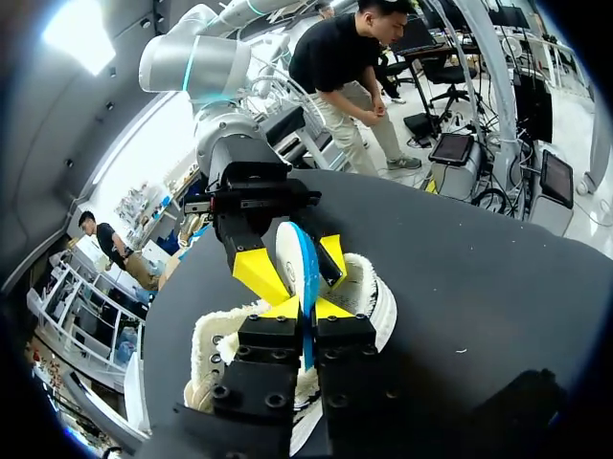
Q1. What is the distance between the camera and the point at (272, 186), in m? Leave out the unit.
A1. 0.172

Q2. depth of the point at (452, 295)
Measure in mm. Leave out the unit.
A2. 125

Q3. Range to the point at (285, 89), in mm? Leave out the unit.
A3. 1639

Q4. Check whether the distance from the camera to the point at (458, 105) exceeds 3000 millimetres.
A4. no

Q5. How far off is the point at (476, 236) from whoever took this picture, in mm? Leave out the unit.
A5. 138

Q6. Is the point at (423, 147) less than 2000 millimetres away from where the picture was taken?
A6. yes

